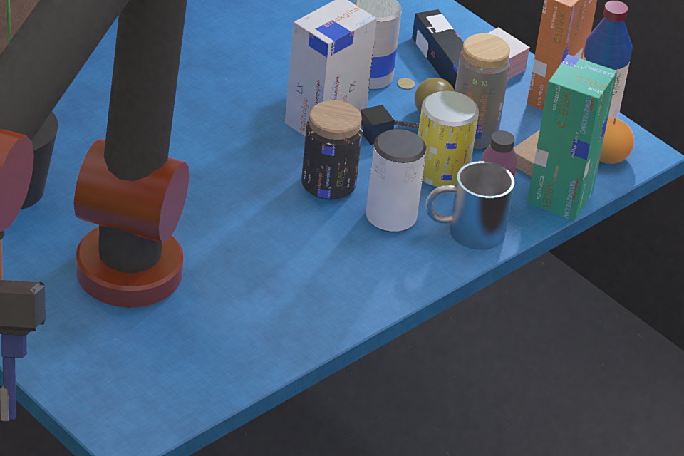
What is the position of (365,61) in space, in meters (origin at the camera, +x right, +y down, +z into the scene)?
(0.031, -0.220, 3.027)

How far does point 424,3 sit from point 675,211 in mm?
571

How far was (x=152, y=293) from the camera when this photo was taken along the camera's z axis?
2.766 meters

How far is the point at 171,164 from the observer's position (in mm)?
2701

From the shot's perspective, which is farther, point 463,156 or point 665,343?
point 665,343

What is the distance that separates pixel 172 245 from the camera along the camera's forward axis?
2.815 metres

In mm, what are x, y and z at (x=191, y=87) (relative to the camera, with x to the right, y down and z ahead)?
(-206, -191, 3121)

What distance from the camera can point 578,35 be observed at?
310.1cm

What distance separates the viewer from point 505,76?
9.849 ft

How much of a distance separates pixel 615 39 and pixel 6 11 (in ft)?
2.685

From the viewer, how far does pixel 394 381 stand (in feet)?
11.798

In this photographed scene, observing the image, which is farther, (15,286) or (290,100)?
(290,100)

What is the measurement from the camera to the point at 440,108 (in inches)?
116.14

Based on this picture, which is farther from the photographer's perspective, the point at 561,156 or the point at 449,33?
the point at 449,33

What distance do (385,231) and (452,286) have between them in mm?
126

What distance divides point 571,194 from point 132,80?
64.0 centimetres

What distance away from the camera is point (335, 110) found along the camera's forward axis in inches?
114.92

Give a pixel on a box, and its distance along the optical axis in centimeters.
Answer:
[571, 137], 289.6 centimeters
